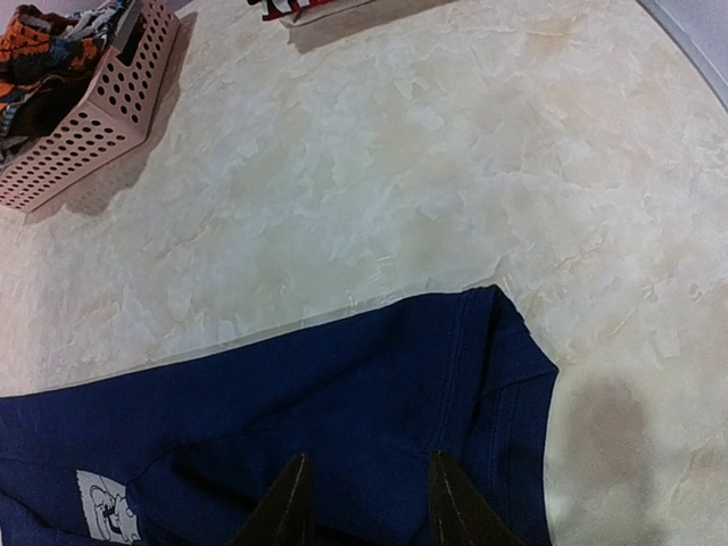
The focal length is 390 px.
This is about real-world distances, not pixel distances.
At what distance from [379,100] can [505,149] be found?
3.51 inches

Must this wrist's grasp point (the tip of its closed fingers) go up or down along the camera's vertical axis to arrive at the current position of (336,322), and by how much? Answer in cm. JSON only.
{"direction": "up", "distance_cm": 2.8}

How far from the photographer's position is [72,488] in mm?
240

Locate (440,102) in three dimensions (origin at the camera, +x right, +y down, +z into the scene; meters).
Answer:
(0.046, -0.104, 0.222)

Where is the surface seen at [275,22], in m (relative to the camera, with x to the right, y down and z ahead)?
(-0.083, -0.229, 0.300)

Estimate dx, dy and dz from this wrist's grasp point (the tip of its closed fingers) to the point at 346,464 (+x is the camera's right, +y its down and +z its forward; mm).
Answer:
(-11, 42, 82)

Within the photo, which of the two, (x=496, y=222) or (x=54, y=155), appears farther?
(x=54, y=155)

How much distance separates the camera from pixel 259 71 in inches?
11.18

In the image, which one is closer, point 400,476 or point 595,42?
point 400,476

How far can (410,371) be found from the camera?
0.174 metres

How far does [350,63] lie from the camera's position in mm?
254

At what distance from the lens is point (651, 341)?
152mm

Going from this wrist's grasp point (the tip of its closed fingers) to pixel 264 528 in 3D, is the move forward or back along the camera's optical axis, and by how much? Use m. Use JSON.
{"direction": "back", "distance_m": 0.034}

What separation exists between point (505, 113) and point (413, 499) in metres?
0.215

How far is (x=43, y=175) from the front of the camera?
312mm

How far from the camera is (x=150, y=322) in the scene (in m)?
0.251

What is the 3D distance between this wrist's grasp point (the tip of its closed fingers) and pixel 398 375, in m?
0.084

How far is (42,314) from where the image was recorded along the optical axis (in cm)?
31.2

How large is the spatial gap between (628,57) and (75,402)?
0.502 meters

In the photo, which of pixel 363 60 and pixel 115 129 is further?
pixel 115 129

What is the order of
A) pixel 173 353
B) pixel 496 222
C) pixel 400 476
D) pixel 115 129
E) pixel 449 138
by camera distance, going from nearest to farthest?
pixel 400 476 < pixel 496 222 < pixel 449 138 < pixel 173 353 < pixel 115 129

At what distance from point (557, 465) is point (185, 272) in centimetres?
25.4

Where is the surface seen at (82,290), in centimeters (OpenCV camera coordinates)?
(-26.1, 1.8, 29.2)

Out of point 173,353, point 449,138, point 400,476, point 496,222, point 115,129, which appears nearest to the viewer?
point 400,476

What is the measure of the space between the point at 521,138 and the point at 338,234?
0.119 meters

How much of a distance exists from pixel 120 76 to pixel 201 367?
0.885 ft

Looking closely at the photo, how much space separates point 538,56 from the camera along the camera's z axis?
209 millimetres
